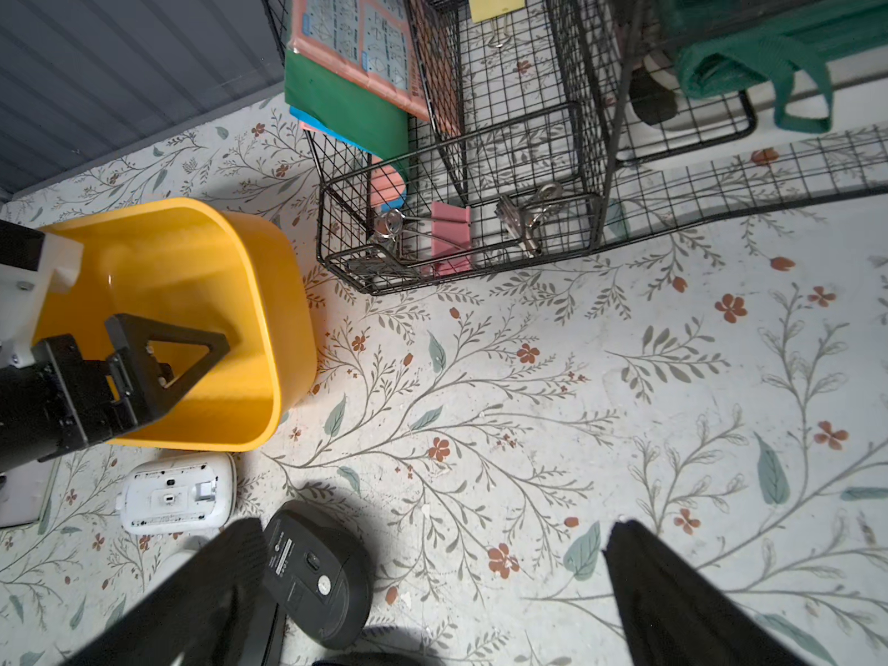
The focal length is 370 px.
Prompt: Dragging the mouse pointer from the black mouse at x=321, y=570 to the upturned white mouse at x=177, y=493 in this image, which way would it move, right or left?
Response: Left.

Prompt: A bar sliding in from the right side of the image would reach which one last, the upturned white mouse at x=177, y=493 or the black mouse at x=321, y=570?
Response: The upturned white mouse.

